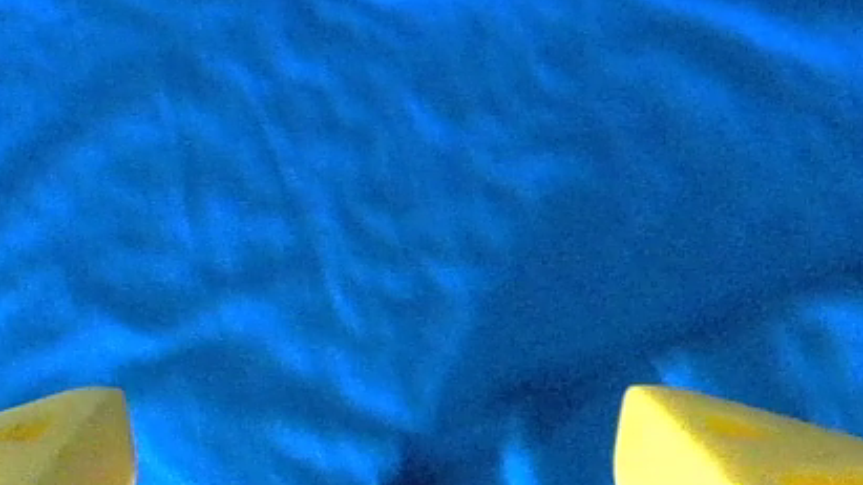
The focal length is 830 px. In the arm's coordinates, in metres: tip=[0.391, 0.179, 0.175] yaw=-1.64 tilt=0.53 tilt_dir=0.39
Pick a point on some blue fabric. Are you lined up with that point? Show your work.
Blue fabric: pixel (620, 76)
Going straight down, the gripper lands at: (502, 245)
Error right in the picture ≈ 0.035 m
Error up in the picture ≈ 0.050 m
Picture right, in the arm's axes = (cos(yaw), sin(yaw)) = (cos(-1.64), sin(-1.64)) = (-0.069, -0.998)
Picture up, in the arm's axes = (-sin(yaw), cos(yaw)) = (0.998, -0.069)
Move = error right × picture right + error up × picture up = 0.035 × (-0.069, -0.998) + 0.050 × (0.998, -0.069) = (0.047, -0.038) m
New position = tip + move = (0.391, 0.179) + (0.047, -0.038) = (0.438, 0.141) m
Distance to move = √(0.047² + (-0.038)²) = 0.060 m
Lined up (within 0.02 m)? 0.060 ≥ 0.02, so no
